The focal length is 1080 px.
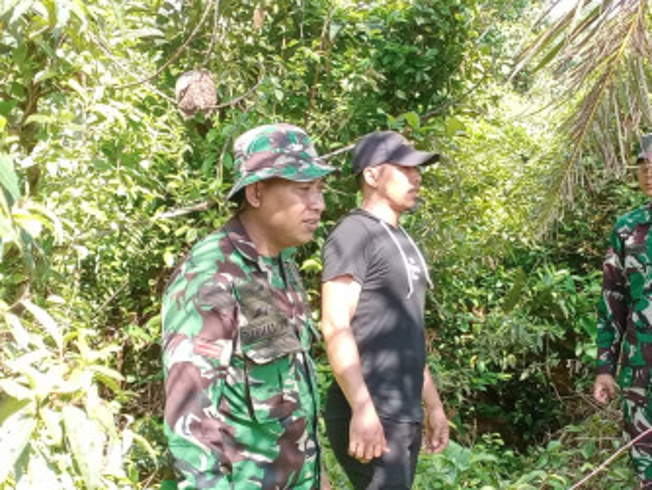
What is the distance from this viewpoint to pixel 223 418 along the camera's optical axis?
104 inches

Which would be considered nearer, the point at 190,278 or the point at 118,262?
the point at 190,278

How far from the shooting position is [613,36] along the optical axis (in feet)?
10.1

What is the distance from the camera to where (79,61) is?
12.5ft

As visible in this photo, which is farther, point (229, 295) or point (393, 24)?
point (393, 24)

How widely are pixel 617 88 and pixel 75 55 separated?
6.08ft

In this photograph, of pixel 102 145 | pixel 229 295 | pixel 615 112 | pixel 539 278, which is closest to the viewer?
pixel 229 295

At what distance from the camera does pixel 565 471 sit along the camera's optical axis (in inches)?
197

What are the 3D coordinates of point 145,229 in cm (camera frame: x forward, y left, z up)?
(510, 83, 7)

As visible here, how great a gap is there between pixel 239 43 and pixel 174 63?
316 millimetres

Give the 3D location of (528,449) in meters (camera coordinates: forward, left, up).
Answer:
(5.93, -1.13, -1.15)

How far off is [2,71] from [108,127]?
1.52 feet

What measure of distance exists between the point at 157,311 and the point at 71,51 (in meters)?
1.82

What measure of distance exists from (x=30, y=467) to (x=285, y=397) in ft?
2.91

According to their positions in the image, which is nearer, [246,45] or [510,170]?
[246,45]

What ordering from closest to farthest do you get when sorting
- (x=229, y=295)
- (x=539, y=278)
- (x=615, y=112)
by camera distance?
(x=229, y=295) < (x=615, y=112) < (x=539, y=278)

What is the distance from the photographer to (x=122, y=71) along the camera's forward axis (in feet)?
14.6

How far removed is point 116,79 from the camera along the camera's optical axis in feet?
14.1

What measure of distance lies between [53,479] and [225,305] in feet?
2.50

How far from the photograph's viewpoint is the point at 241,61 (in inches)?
206

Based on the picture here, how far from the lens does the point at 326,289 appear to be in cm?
332

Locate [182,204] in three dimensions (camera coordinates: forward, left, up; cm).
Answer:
(517, 67, 19)

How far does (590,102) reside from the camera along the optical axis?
3254mm
